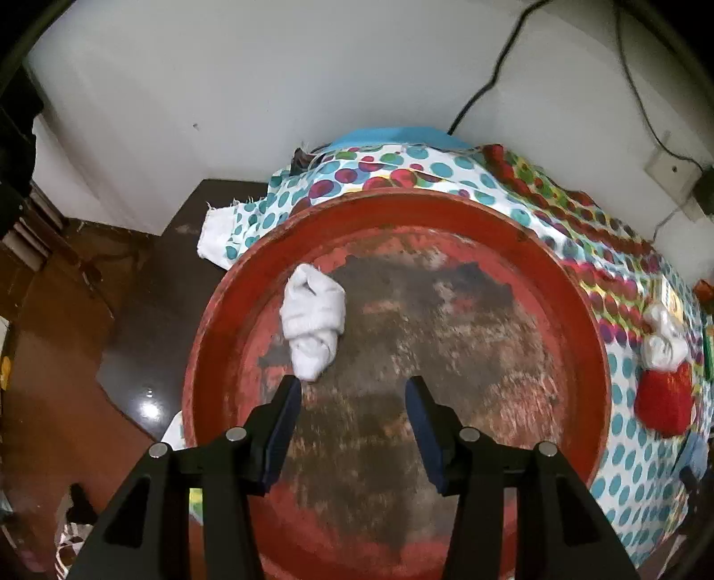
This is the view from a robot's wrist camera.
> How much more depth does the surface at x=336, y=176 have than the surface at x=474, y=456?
190 millimeters
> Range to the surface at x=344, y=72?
250 millimeters
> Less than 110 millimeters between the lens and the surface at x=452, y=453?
Yep
